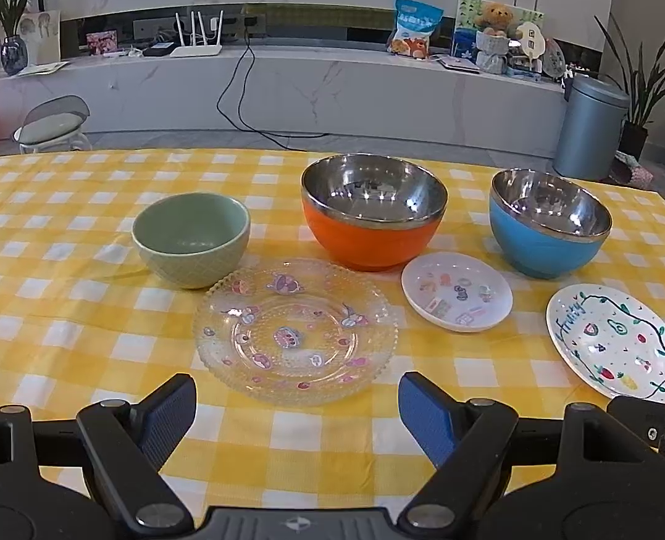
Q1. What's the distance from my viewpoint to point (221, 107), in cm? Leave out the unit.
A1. 161.2

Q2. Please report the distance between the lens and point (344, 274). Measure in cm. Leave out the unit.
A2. 38.8

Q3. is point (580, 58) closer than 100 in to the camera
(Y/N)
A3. Y

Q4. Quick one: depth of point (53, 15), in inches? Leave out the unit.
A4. 59.5

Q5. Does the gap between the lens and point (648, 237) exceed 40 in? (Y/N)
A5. N

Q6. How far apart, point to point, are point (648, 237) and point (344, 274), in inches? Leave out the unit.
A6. 16.4

